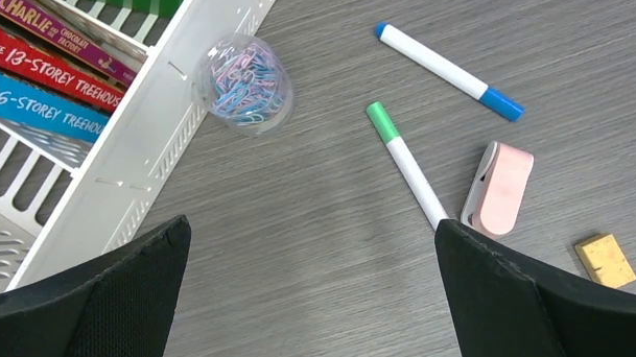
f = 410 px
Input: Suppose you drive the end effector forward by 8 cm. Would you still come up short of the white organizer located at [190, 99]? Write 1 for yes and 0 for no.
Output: 1
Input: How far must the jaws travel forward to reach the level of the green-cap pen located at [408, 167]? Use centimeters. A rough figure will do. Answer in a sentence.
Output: The approach depth from the fingertips to the green-cap pen located at [408, 167] is about 11 cm.
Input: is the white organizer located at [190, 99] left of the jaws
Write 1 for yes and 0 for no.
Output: 1
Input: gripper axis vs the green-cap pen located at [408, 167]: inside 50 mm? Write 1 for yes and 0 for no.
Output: 0
